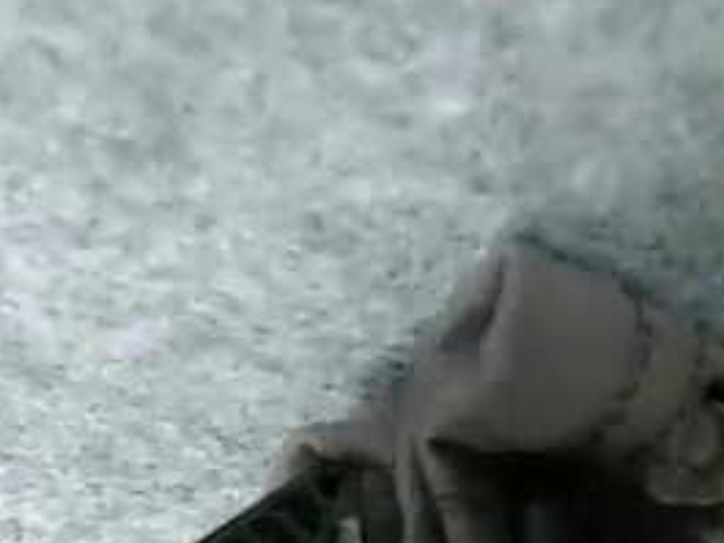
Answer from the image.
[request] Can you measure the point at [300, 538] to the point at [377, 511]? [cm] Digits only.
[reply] 1.1
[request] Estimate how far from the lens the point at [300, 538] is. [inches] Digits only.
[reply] 4.6
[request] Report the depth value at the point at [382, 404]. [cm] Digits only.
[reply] 13.3
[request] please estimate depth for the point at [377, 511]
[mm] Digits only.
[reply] 125
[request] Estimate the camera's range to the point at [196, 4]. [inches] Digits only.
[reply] 3.9
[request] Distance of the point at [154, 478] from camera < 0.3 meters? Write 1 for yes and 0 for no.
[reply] 1
